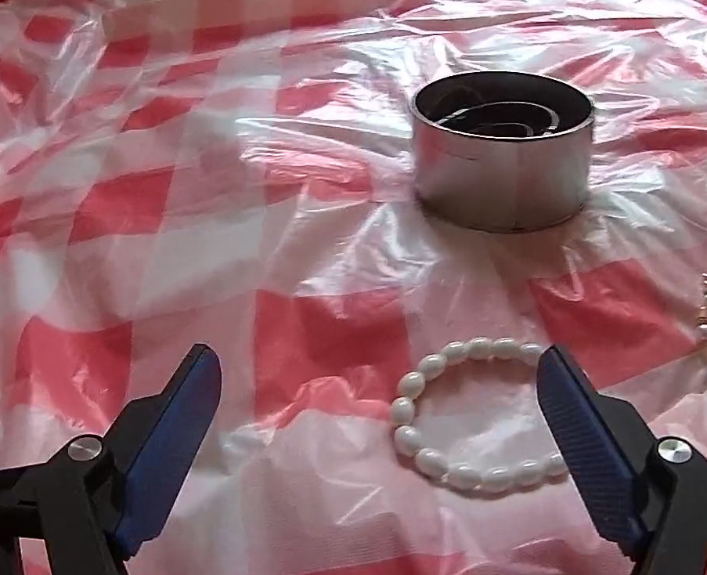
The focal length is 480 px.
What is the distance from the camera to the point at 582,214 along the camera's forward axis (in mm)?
216

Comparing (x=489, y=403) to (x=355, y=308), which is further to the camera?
(x=355, y=308)

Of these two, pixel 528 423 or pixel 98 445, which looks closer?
pixel 98 445

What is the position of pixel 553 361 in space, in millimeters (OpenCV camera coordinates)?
(47, 19, 107)

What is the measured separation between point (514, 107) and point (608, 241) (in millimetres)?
99

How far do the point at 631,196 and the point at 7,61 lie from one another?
539 mm

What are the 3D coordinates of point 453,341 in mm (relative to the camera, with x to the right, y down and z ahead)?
(36, 20, 170)

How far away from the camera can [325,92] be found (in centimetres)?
32.0

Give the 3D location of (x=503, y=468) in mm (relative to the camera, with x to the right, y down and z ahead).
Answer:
(44, 56, 134)

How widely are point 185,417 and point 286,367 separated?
6.4 centimetres

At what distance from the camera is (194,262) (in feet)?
0.663

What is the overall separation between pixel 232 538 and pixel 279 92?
296 mm

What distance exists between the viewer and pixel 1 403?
6.12 inches

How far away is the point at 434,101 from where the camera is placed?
0.252 meters

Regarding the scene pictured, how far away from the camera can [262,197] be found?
22.0 centimetres

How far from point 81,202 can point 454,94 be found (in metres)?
0.225

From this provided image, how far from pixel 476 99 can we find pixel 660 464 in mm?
241

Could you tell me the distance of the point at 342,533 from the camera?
12.2 cm

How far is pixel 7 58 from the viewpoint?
35.2 cm

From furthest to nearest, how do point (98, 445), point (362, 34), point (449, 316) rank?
point (362, 34)
point (449, 316)
point (98, 445)

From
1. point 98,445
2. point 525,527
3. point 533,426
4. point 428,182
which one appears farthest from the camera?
point 428,182

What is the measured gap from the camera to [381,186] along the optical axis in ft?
0.792

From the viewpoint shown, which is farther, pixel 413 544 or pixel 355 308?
pixel 355 308
